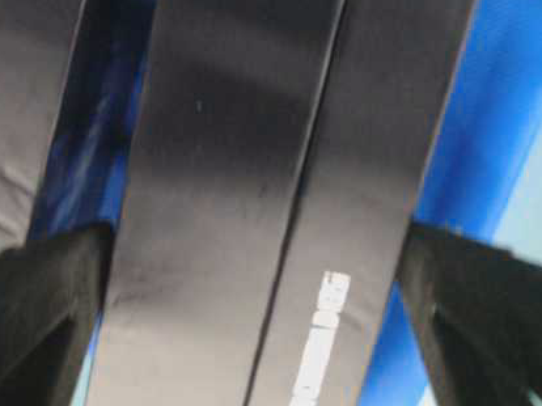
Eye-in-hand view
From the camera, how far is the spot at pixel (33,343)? approximately 111 mm
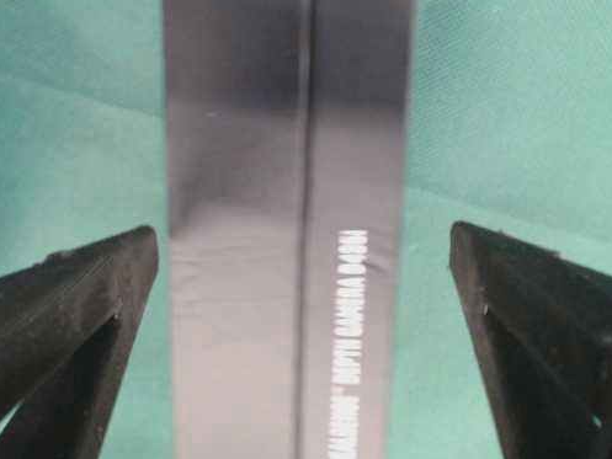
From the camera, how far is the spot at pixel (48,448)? approximately 119 mm
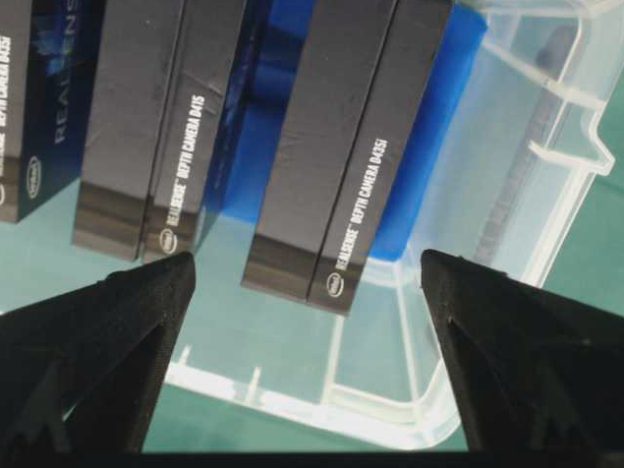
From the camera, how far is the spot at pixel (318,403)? approximately 256 mm
